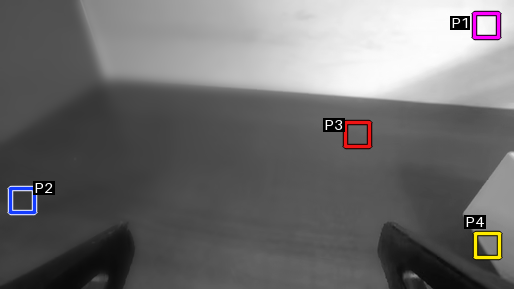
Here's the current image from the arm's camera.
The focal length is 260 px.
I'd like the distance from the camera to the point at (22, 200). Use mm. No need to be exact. ~361 mm
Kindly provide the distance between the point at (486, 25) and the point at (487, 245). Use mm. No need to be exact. ~425 mm
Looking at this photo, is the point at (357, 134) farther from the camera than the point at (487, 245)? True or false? True
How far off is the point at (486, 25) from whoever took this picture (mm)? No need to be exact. ~484 mm
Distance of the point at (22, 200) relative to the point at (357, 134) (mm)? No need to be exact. ~542 mm
